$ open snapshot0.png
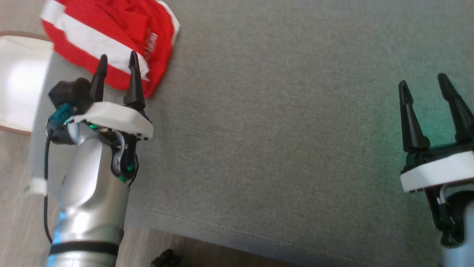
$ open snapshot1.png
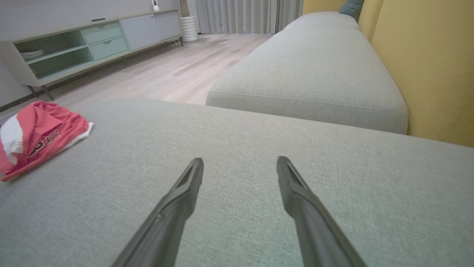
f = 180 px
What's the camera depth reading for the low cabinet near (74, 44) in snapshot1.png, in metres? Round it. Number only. 1.72
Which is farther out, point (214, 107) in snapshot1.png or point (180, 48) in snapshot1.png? point (180, 48) in snapshot1.png
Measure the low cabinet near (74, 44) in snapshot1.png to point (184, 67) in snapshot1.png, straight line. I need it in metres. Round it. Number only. 1.08
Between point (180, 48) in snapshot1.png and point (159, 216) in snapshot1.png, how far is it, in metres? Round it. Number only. 3.20
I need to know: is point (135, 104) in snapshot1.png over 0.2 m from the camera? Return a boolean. true
